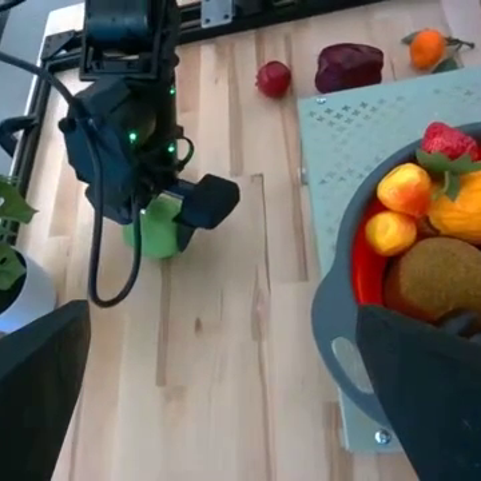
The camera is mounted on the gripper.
Question: The green ball at x=158, y=227, left of the hand or right of it?
Answer: Left

Question: how far is the green ball at x=158, y=227 in front of gripper along the direction its pointing
(in mm)
Answer: 370 millimeters

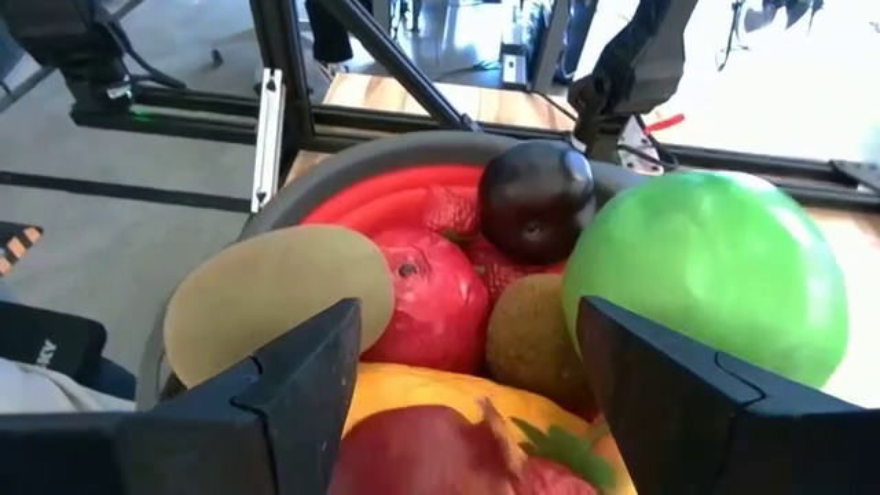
Question: The red apple at x=428, y=297, left of the hand or right of it?
Answer: Left

Question: how far is the red apple at x=428, y=297 in front of gripper along the direction its pointing
(in mm)
Answer: 65 millimeters

